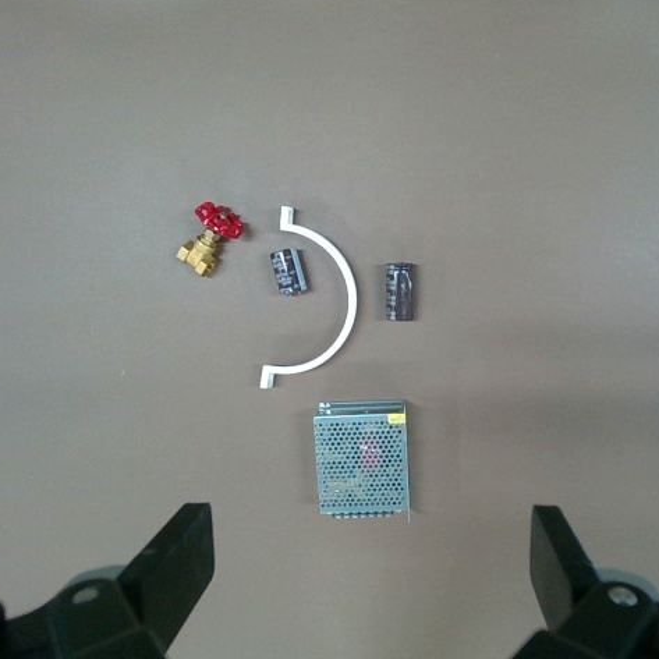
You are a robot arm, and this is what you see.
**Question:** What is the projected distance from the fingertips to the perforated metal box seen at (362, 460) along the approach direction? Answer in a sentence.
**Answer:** In the pointing direction, the distance still to close between the jaws and the perforated metal box seen at (362, 460) is 41.3 cm.

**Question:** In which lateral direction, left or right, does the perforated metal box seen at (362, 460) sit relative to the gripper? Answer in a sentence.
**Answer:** To reach the perforated metal box seen at (362, 460), the hand has to go left.

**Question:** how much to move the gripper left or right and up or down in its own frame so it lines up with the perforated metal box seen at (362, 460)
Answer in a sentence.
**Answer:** To center the perforated metal box seen at (362, 460) on the tool axis, the gripper moves 3.7 cm to the left and 11.5 cm down.

